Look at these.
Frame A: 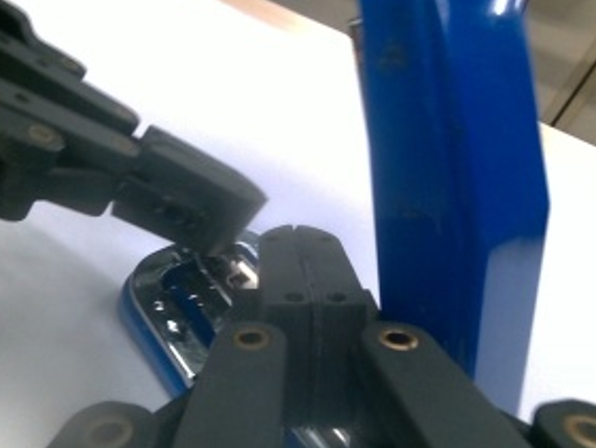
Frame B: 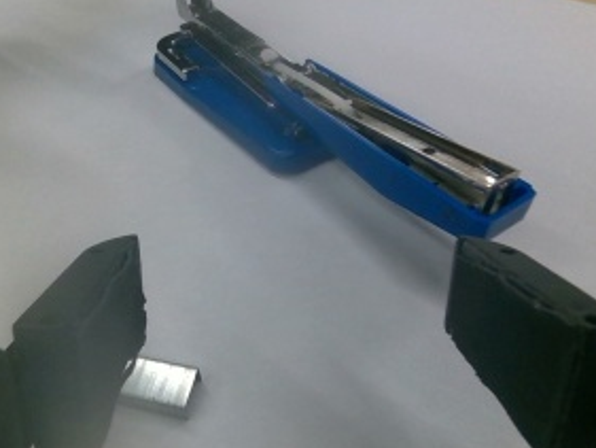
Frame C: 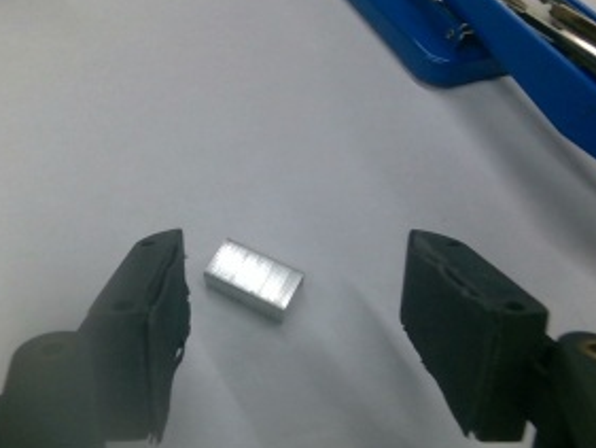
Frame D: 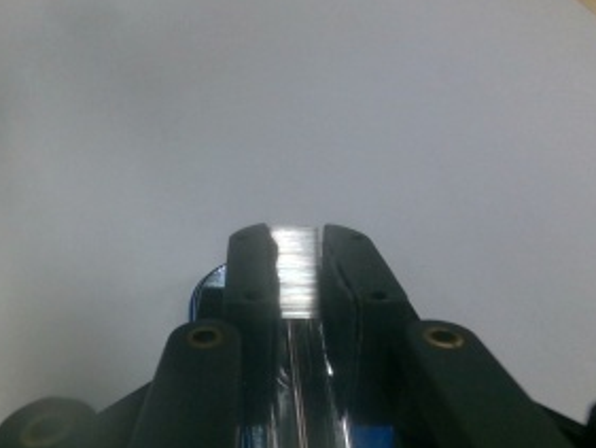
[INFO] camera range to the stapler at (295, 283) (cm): 10
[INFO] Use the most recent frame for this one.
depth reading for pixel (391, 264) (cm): 17
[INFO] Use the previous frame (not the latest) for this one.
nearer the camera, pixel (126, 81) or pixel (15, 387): pixel (15, 387)
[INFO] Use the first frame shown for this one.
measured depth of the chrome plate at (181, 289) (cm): 14
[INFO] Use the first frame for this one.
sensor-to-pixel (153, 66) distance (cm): 27
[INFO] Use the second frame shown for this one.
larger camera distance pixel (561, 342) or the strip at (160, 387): strip at (160, 387)
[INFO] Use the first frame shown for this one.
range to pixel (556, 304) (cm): 20
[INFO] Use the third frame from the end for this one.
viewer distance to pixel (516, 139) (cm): 22
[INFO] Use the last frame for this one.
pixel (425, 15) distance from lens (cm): 26
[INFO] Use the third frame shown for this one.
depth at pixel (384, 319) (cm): 12
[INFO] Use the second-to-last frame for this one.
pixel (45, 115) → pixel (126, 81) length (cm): 3
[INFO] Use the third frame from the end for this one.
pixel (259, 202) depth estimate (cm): 19
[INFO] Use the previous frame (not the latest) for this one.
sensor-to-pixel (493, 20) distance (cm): 15
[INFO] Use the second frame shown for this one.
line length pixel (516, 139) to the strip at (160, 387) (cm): 19
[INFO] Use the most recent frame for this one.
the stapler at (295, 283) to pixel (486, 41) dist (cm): 21
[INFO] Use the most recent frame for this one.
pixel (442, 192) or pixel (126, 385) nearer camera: pixel (126, 385)
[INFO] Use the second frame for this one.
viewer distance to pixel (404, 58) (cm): 28
